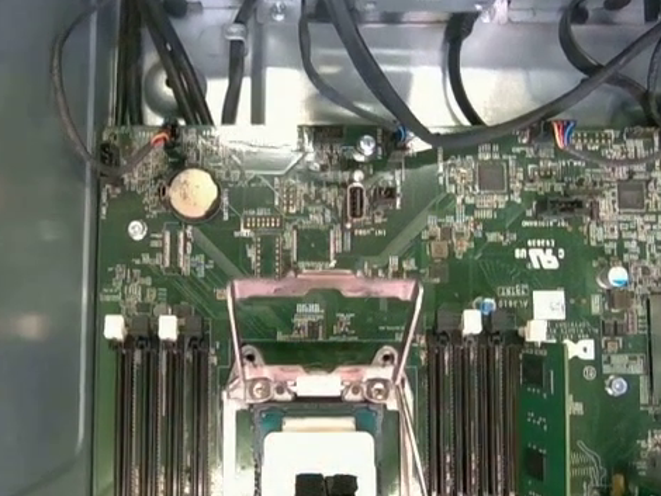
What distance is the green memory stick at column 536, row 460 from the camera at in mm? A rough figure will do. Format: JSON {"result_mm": 205}
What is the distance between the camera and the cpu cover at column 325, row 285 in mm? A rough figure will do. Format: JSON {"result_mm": 227}
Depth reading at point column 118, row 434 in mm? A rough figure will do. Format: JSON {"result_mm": 212}
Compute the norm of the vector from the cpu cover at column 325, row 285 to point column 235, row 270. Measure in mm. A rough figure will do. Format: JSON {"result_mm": 37}
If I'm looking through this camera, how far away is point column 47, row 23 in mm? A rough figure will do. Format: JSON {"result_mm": 186}
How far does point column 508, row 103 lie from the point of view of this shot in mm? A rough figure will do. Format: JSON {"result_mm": 256}
